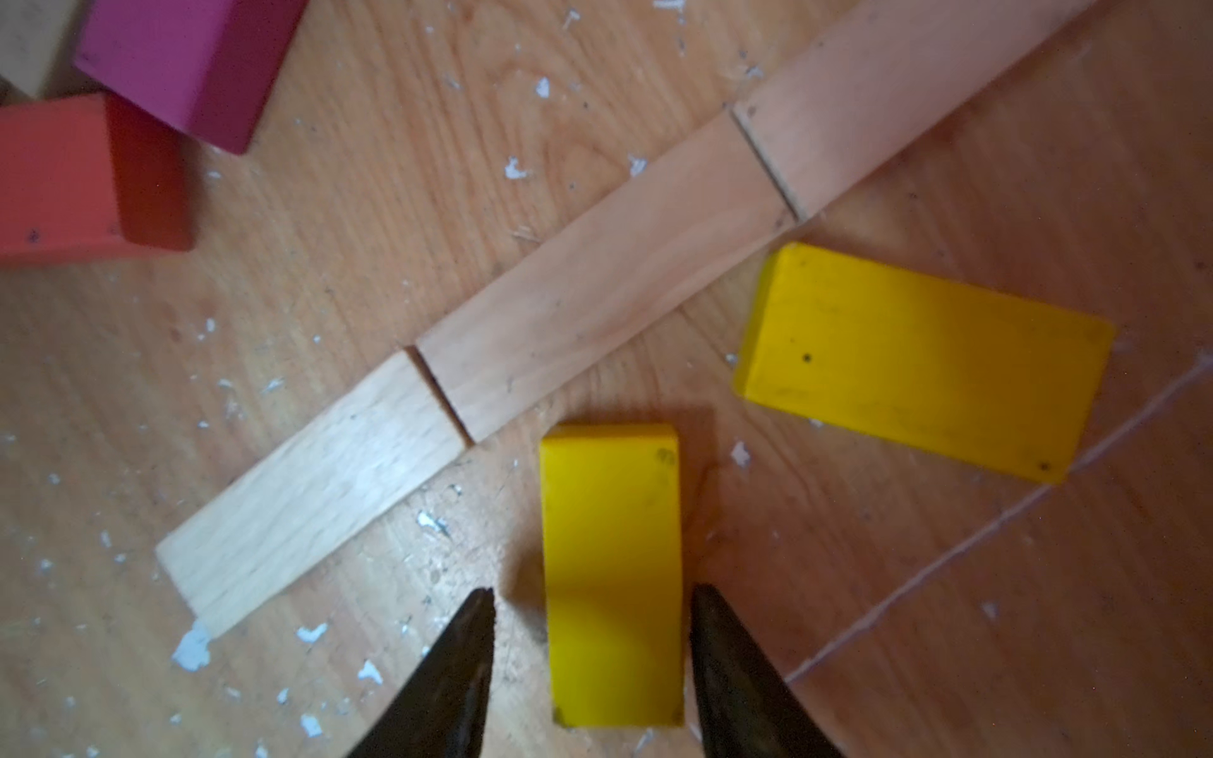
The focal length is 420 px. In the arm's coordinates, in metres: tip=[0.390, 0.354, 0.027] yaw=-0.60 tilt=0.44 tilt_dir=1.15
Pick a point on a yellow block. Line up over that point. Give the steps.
Yellow block: at (611, 557)
Where the gripper would land: (596, 612)
Error right in the picture: about 0.004 m
Error up in the picture: about 0.016 m
Picture right, in the arm's axes = (cos(yaw), sin(yaw)) = (cos(-0.60), sin(-0.60)) = (0.825, -0.565)
Picture up, in the arm's axes = (-sin(yaw), cos(yaw)) = (0.565, 0.825)
Move = error right * picture right + error up * picture up = 0.004 * (0.825, -0.565) + 0.016 * (0.565, 0.825) = (0.012, 0.011) m
New position = tip + move = (0.390, 0.354) + (0.012, 0.011) = (0.402, 0.365) m
Length of the move = sqrt(0.012^2 + 0.011^2) = 0.016 m
Lined up to begin with (within 0.02 m)? 0.016 < 0.02, so yes
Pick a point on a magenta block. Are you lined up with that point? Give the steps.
Magenta block: at (178, 58)
Where the gripper would land: (596, 612)
Error right in the picture: about -0.090 m
Error up in the picture: about 0.113 m
Picture right, in the arm's axes = (cos(yaw), sin(yaw)) = (cos(-0.60), sin(-0.60)) = (0.825, -0.565)
Picture up, in the arm's axes = (-sin(yaw), cos(yaw)) = (0.565, 0.825)
Move = error right * picture right + error up * picture up = -0.090 * (0.825, -0.565) + 0.113 * (0.565, 0.825) = (-0.010, 0.144) m
New position = tip + move = (0.390, 0.354) + (-0.010, 0.144) = (0.380, 0.498) m
Length of the move = sqrt((-0.010)^2 + 0.144^2) = 0.144 m
Lined up (within 0.02 m)? 0.144 >= 0.02, so no
